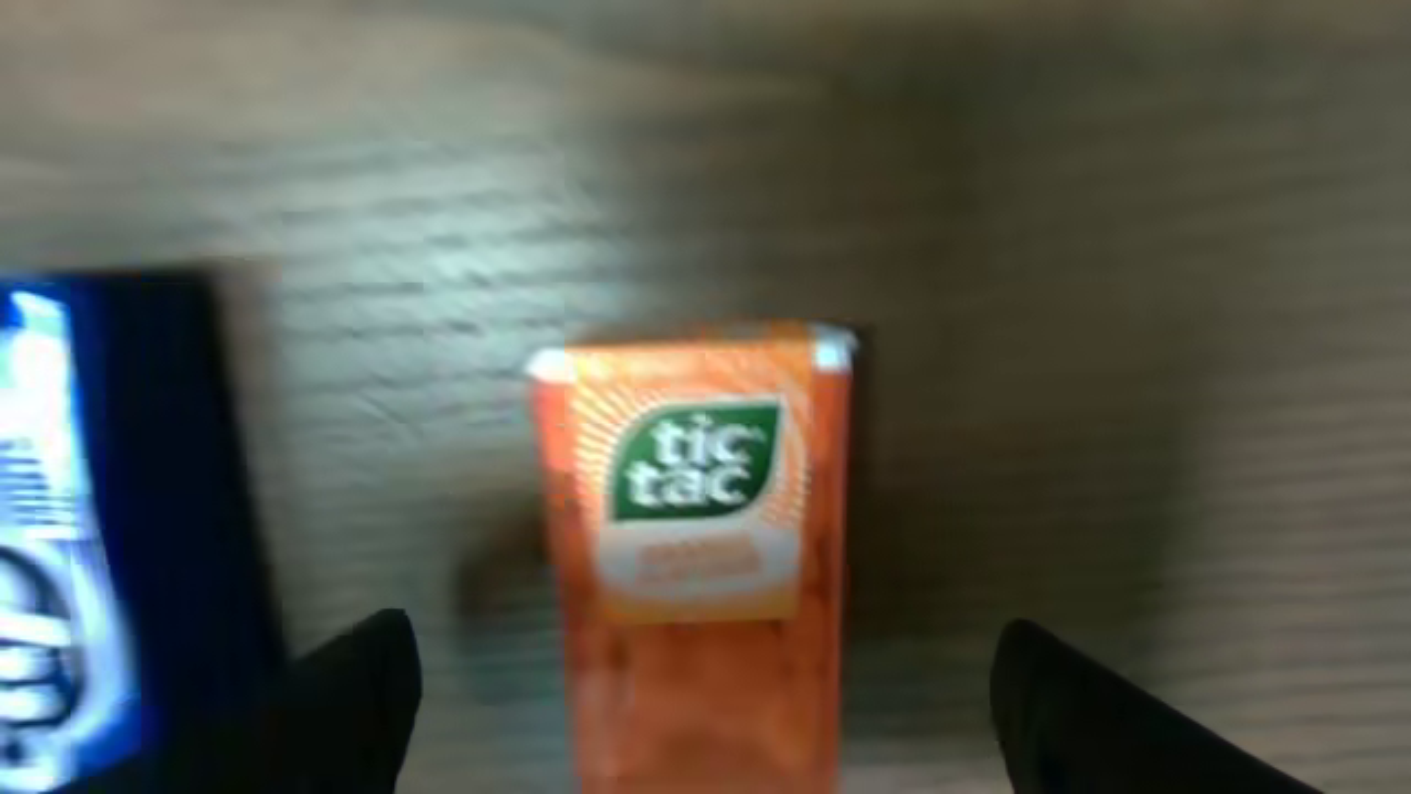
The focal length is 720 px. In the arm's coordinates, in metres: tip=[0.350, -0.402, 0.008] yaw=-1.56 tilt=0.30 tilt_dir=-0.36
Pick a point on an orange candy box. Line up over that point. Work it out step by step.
Orange candy box: pixel (695, 550)
Going straight down, the gripper lands at: (691, 663)
Gap right in the image ≈ 0.000 m
Gap up in the image ≈ 0.018 m
Image right, in the arm's axes = (cos(yaw), sin(yaw)) = (cos(-1.56), sin(-1.56)) = (0.011, -1.000)
Image up, in the arm's axes = (-sin(yaw), cos(yaw)) = (1.000, 0.011)
Move = gap right * image right + gap up * image up = 0.000 * (0.011, -1.000) + 0.018 * (1.000, 0.011) = (0.018, 0.000) m
New position = tip + move = (0.350, -0.402) + (0.018, 0.000) = (0.368, -0.402) m
Length of the move = sqrt(0.018^2 + 0.000^2) = 0.018 m
Already lined up (within 0.02 m)? 0.018 < 0.02, so yes
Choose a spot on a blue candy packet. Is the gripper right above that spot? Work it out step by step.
Blue candy packet: pixel (91, 530)
Going straight down, the gripper lands at: (691, 663)
Gap right in the image ≈ -0.073 m
Gap up in the image ≈ 0.022 m
Image right, in the arm's axes = (cos(yaw), sin(yaw)) = (cos(-1.56), sin(-1.56)) = (0.011, -1.000)
Image up, in the arm's axes = (-sin(yaw), cos(yaw)) = (1.000, 0.011)
Move = gap right * image right + gap up * image up = -0.073 * (0.011, -1.000) + 0.022 * (1.000, 0.011) = (0.021, 0.073) m
New position = tip + move = (0.350, -0.402) + (0.021, 0.073) = (0.371, -0.329) m
Length of the move = sqrt(0.021^2 + 0.073^2) = 0.076 m
Lined up (within 0.02 m)? 0.076 >= 0.02, so no
